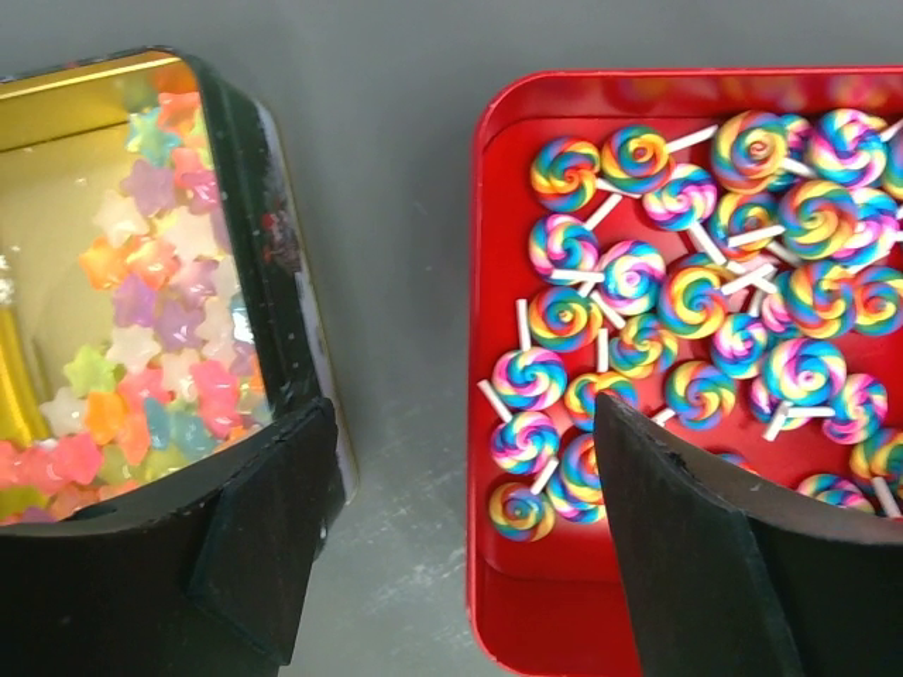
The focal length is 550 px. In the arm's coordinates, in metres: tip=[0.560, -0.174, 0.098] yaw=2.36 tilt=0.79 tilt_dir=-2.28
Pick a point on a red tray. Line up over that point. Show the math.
Red tray: at (546, 605)
Going straight down, the gripper lands at: (477, 374)
Gap right in the image ~ 0.027 m
Gap up in the image ~ -0.088 m
Image right, in the arm's axes = (cos(yaw), sin(yaw)) = (cos(2.36), sin(2.36)) = (-0.710, 0.704)
Image up, in the arm's axes = (-sin(yaw), cos(yaw)) = (-0.704, -0.710)
Move = gap right * image right + gap up * image up = 0.027 * (-0.710, 0.704) + (-0.088) * (-0.704, -0.710) = (0.043, 0.081) m
Goal = tip + move = (0.560, -0.174) + (0.043, 0.081) = (0.603, -0.093) m
Length of the move = sqrt(0.043**2 + 0.081**2) = 0.092 m
Lined up already (within 0.02 m)? 0.092 >= 0.02, so no
